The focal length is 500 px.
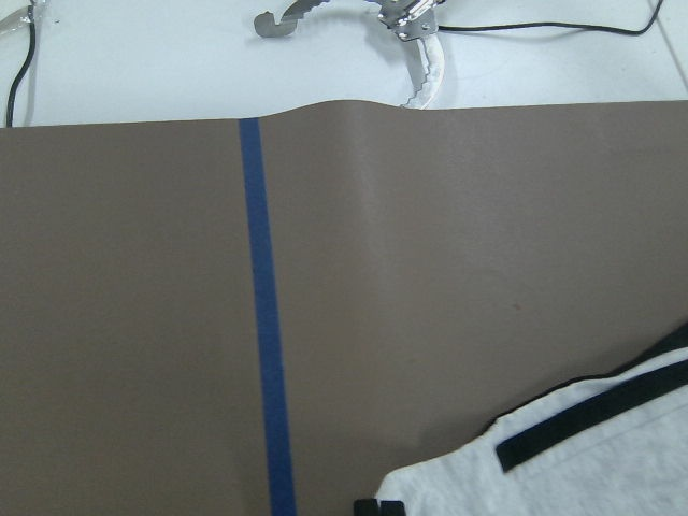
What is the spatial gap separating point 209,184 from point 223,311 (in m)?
0.065

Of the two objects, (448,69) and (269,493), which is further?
(448,69)

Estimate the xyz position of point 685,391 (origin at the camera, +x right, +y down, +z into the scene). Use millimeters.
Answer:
(164, 63, 239)

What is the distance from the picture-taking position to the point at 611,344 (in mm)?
248

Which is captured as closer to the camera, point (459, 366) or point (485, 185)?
point (459, 366)

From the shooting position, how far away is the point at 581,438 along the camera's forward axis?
0.227 m

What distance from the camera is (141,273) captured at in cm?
22.6

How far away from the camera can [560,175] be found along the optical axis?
0.279 metres

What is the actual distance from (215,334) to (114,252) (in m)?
0.060

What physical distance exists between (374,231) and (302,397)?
0.087 m

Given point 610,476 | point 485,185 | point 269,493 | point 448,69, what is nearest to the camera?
point 269,493

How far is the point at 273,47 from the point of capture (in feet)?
1.342

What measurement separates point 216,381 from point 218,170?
0.103 metres

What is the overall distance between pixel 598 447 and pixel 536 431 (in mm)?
30

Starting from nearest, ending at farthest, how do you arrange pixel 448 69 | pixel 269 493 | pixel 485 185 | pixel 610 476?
1. pixel 269 493
2. pixel 610 476
3. pixel 485 185
4. pixel 448 69

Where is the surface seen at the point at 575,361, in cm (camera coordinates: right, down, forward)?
(11.2, 4.9, 24.2)

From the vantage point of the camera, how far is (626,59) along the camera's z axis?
18.38 inches

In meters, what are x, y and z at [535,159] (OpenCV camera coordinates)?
(0.107, -0.057, 0.280)

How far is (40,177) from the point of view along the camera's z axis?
0.234 meters

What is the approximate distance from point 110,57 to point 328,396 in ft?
1.056

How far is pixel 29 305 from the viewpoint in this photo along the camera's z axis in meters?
0.214

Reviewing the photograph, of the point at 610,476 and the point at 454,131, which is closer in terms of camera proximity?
the point at 610,476

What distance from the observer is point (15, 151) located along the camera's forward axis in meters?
0.237
